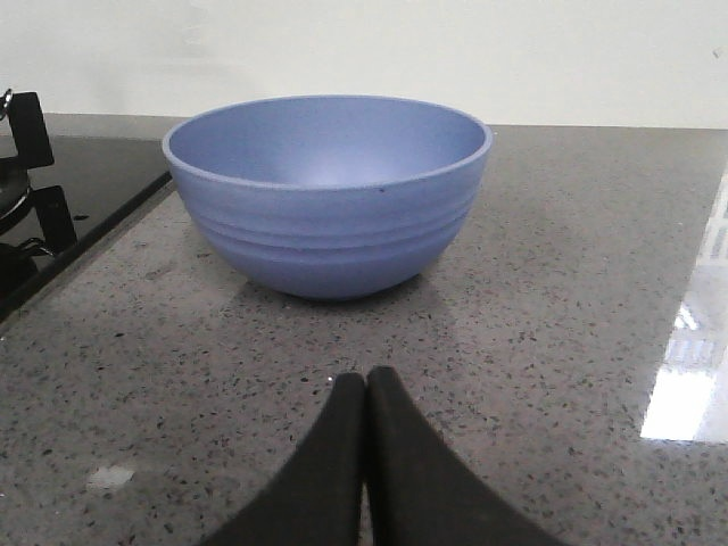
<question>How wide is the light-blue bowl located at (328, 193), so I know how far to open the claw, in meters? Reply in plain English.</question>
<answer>The estimated width of the light-blue bowl located at (328, 193) is 0.121 m.</answer>
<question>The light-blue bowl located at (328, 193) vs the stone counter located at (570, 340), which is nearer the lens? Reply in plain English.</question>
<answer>Out of the light-blue bowl located at (328, 193) and the stone counter located at (570, 340), closest to the camera is the light-blue bowl.</answer>
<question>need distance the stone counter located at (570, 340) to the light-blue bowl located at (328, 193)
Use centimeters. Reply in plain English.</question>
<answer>As the crow flies, the stone counter located at (570, 340) to the light-blue bowl located at (328, 193) is 12.4 cm.</answer>
